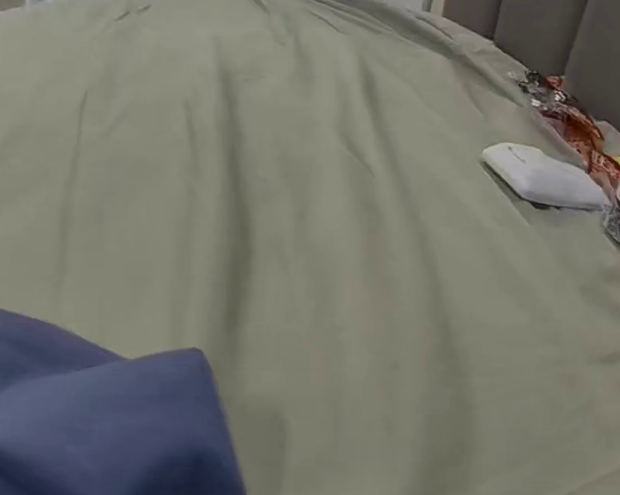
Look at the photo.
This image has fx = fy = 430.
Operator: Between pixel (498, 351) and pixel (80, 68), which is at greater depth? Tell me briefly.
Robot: Comparing pixel (498, 351) with pixel (80, 68), the object at greater depth is pixel (80, 68).
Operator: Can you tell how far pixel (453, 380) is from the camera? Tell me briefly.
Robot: Relative to the camera, pixel (453, 380) sits at a depth of 0.150 meters.
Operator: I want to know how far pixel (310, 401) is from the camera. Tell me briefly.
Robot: The distance from the camera to pixel (310, 401) is 0.128 meters.
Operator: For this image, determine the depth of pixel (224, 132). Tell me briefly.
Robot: The distance from the camera to pixel (224, 132) is 0.238 meters.
